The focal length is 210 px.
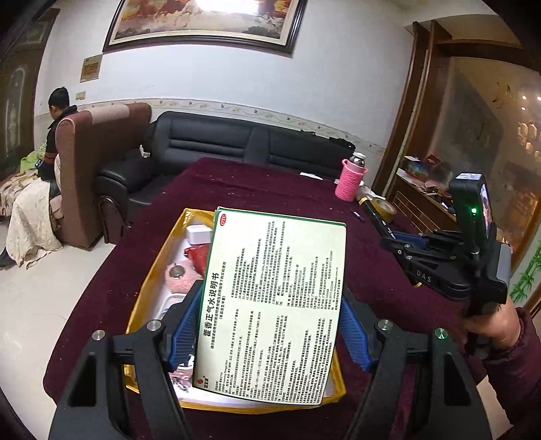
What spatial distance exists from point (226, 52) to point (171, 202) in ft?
5.499

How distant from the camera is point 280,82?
58.63 inches

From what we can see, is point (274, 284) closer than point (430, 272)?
Yes

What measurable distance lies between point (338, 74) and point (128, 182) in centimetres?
192.5

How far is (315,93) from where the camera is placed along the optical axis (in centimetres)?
155.6

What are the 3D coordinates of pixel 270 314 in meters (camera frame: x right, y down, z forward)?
(0.000, 0.040, 0.091)

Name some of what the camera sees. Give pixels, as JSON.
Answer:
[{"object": "white floor", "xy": [84, 270]}]

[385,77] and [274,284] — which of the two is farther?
[385,77]

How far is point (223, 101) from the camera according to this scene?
1.542 meters

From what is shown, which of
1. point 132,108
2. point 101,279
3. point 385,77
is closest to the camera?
point 101,279

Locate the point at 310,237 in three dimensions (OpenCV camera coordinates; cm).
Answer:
(2.1, 0.5, 10.6)

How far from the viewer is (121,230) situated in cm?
118.2

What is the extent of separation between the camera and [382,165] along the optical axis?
169.4 cm

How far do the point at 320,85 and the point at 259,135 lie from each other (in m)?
0.769

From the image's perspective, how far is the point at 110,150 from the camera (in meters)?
1.045

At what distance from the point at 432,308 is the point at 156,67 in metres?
2.345

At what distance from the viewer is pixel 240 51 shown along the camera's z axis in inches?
50.94

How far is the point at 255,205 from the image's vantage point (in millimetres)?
546
